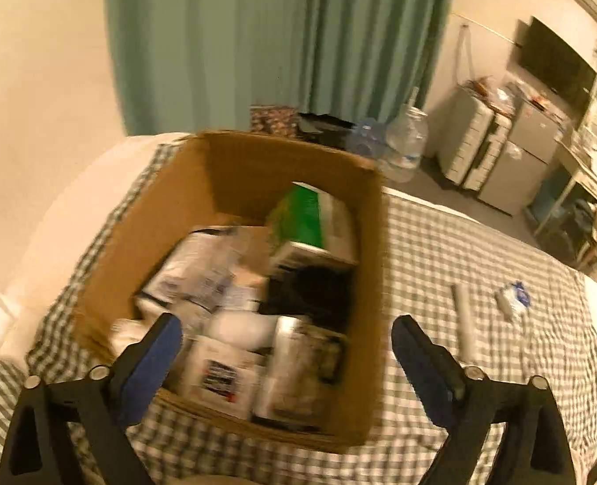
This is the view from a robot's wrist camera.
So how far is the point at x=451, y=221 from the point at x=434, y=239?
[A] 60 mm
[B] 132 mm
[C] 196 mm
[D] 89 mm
A

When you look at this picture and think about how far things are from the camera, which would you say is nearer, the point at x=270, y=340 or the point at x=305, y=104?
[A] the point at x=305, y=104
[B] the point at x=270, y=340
B

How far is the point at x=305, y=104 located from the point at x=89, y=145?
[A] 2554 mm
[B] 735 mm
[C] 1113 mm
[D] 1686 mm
D

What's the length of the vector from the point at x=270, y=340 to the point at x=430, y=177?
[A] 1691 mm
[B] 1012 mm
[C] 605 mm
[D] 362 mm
A

